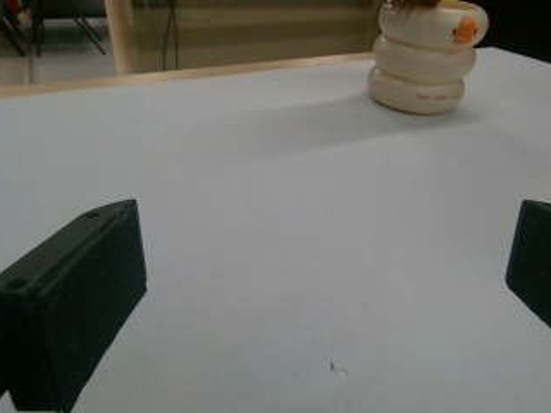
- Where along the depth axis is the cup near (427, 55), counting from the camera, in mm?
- 347 millimeters
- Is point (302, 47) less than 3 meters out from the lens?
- yes
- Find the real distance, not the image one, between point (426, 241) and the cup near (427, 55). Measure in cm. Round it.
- 21 centimeters
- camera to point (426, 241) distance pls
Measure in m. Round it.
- 0.22 meters
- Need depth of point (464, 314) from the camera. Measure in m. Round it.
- 0.18 meters
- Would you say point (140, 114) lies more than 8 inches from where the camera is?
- yes
